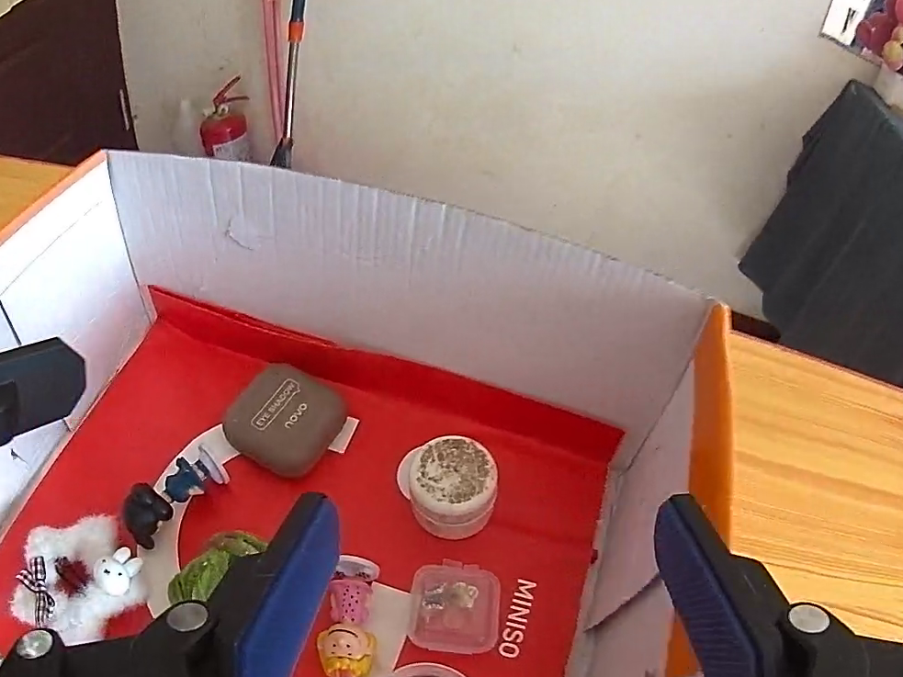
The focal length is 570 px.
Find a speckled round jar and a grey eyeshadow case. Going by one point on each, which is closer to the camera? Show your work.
Speckled round jar: pixel (453, 482), depth: about 20.9 cm
Grey eyeshadow case: pixel (286, 423), depth: about 23.0 cm
Compare the depths: 20.9 < 23.0
Closer to the camera: speckled round jar
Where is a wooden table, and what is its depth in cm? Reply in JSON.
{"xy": [818, 460], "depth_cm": 28.8}
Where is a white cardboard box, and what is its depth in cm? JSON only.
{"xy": [405, 229], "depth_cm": 20.9}
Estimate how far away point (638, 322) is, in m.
0.203
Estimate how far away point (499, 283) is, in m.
0.213
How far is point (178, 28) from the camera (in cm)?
114.4
